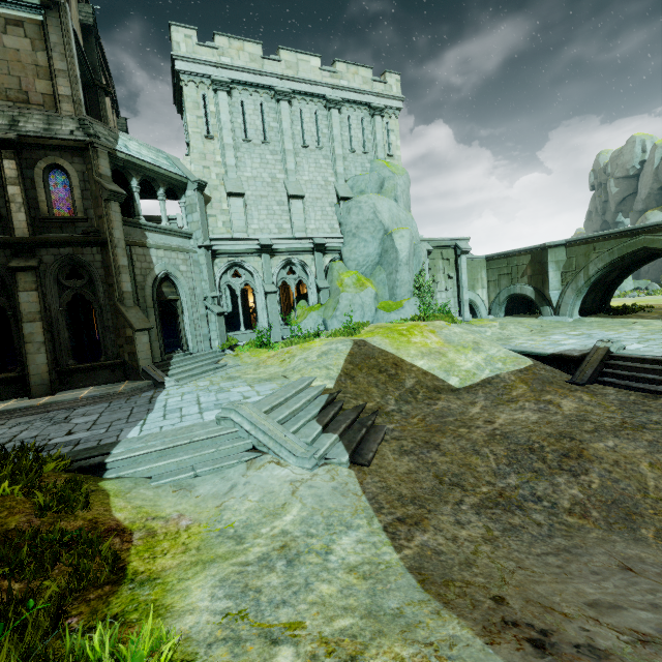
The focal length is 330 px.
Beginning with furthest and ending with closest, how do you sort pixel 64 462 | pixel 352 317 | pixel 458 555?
pixel 352 317 > pixel 64 462 > pixel 458 555

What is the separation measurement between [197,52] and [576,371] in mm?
22687

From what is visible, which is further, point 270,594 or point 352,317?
point 352,317

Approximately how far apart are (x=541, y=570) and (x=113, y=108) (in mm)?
33885

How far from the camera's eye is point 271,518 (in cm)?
536

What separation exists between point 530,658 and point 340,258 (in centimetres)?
1953

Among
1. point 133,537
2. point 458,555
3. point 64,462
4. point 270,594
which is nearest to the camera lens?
point 270,594

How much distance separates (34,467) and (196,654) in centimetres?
470

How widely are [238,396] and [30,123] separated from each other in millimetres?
12713

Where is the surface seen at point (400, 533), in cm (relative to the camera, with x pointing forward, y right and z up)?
(494, 104, -302)

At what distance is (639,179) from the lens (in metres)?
44.1

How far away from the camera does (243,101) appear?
18.3m

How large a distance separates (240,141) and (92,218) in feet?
30.7

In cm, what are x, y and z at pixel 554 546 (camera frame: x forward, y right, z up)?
(483, 327, -315)

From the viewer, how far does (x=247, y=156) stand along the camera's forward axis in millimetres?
18453

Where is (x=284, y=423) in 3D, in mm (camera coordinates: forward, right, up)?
(8320, -1157, -2327)

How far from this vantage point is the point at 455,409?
32.8ft

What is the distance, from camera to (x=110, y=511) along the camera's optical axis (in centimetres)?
524

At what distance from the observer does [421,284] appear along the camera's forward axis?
19969 mm

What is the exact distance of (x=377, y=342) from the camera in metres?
14.2

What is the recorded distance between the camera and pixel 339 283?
19.3 meters

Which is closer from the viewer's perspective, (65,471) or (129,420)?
(65,471)
